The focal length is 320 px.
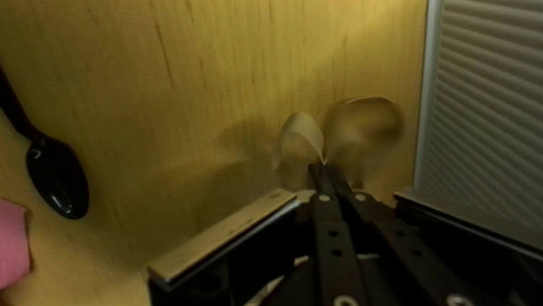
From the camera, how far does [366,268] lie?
0.089 meters

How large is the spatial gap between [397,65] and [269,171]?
10.9 cm

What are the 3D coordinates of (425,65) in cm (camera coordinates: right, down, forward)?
(9.4, -5.3, 19.3)

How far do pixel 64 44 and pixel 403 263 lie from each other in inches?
7.80

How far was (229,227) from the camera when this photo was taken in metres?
0.105

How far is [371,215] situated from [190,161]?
14.3cm

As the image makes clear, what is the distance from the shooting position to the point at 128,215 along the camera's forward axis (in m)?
0.240

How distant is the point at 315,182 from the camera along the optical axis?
0.145m

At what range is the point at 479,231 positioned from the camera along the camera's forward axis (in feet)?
0.333

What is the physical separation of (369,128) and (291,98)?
0.058 m

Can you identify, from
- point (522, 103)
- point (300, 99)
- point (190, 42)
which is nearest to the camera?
point (522, 103)

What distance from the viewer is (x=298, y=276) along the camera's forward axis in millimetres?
85

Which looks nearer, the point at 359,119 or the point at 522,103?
the point at 522,103

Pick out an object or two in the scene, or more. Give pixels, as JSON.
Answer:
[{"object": "brown paper band", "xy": [303, 124]}]

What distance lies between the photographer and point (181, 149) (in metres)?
0.215

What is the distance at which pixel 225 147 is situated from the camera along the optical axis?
0.216m

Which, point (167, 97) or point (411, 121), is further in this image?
point (411, 121)

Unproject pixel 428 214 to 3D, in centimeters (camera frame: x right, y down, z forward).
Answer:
(5.6, 2.2, 11.3)
